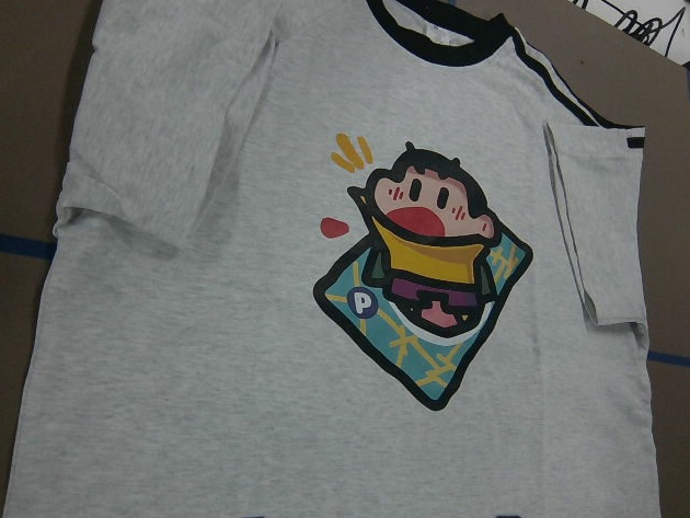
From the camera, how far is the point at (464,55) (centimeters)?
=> Roughly 48.7 centimeters
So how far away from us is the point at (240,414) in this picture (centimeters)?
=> Roughly 32.1 centimeters
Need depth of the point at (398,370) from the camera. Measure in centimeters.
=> Roughly 38.1 centimeters
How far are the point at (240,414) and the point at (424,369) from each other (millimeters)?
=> Roughly 146 millimeters
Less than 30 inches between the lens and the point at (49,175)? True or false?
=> True
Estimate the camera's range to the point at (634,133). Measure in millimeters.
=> Roughly 546 millimeters
